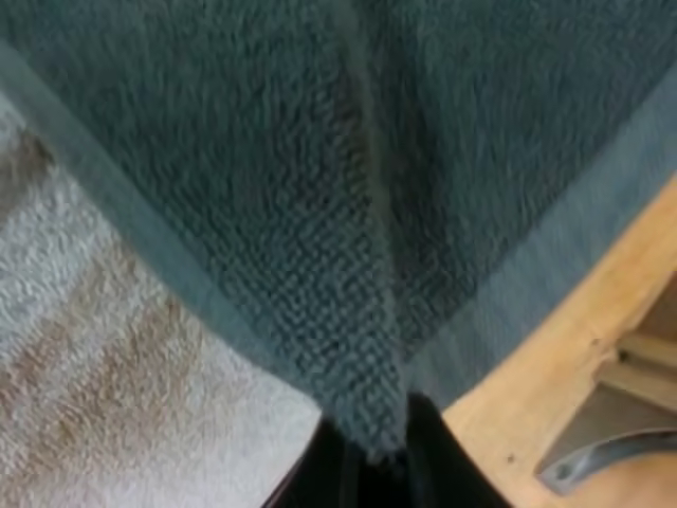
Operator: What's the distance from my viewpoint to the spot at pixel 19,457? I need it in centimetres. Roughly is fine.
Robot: Roughly 22cm.
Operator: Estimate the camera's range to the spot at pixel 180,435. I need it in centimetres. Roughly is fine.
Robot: It's 24cm away.
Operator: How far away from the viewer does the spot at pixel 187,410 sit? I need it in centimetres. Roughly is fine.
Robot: That's 23cm.
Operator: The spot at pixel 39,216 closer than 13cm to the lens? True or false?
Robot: false
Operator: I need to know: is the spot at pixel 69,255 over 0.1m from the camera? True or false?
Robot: true
